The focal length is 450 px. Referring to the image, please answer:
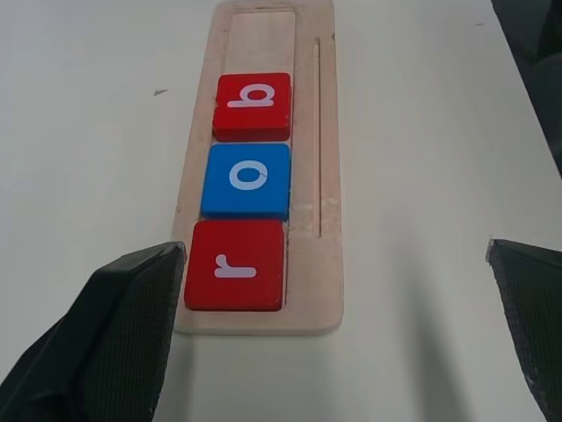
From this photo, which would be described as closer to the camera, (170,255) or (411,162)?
(170,255)

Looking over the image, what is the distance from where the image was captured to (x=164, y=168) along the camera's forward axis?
170mm

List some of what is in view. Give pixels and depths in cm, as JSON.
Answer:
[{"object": "lettered tiles", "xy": [245, 174], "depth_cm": 15.2}]

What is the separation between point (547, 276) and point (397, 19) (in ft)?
0.532

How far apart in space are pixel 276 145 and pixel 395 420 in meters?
0.095

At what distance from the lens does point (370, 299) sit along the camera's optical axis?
0.136 meters

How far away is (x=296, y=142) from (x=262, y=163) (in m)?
0.018

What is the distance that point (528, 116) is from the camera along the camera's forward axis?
173 millimetres

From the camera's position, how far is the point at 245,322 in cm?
12.9

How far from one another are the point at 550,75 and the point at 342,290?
28.2 centimetres

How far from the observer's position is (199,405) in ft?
0.405

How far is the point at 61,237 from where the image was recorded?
0.517ft

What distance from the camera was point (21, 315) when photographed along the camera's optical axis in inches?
5.66

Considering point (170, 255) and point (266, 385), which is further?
point (266, 385)

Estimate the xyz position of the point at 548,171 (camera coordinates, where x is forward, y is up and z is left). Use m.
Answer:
(0.159, 0.015, -0.098)

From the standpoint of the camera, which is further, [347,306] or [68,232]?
[68,232]

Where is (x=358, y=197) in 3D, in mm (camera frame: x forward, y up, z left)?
(156, 5, -27)

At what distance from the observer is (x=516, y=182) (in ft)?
0.512
